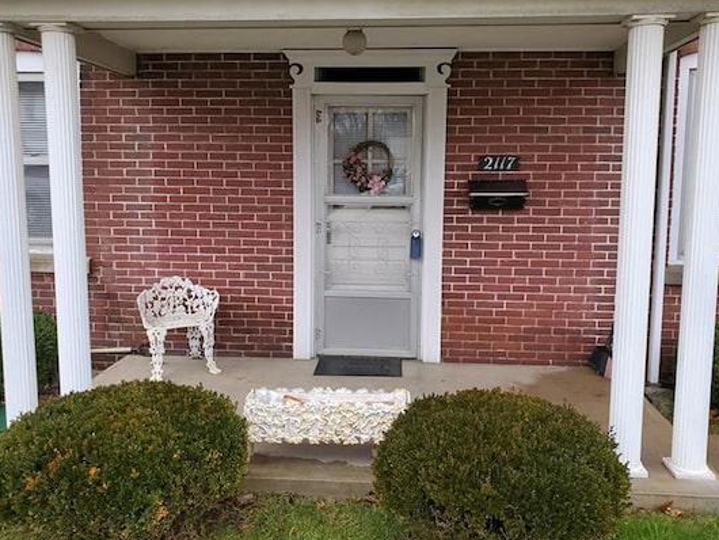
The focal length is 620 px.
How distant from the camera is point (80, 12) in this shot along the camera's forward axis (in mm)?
3241

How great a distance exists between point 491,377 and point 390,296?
1.06 metres

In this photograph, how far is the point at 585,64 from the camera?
4.89 metres

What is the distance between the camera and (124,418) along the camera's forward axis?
9.13ft

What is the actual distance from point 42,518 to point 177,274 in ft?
9.77

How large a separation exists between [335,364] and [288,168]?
1670 mm

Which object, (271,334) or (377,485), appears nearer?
(377,485)

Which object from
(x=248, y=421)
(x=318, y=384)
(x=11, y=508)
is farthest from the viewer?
(x=318, y=384)

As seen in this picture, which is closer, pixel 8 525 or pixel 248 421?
pixel 8 525

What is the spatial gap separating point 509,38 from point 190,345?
3527mm

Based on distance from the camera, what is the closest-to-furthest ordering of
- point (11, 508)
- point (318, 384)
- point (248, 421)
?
1. point (11, 508)
2. point (248, 421)
3. point (318, 384)

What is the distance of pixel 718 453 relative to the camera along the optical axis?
396cm

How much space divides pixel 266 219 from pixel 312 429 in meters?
2.30

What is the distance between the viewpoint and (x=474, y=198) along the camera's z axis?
5.04 metres

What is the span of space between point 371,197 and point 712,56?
8.92 feet

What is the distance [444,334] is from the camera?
529cm

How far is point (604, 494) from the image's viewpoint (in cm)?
259

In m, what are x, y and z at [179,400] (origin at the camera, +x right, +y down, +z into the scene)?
(-0.86, 0.63, 3.01)

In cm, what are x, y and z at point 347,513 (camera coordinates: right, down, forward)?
(-6, 125, 325)

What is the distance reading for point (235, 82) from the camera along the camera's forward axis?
509cm

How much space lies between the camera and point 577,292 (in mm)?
5168

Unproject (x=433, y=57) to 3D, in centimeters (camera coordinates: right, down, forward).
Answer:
(58, -167, 487)

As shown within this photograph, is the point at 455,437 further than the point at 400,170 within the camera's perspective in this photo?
No
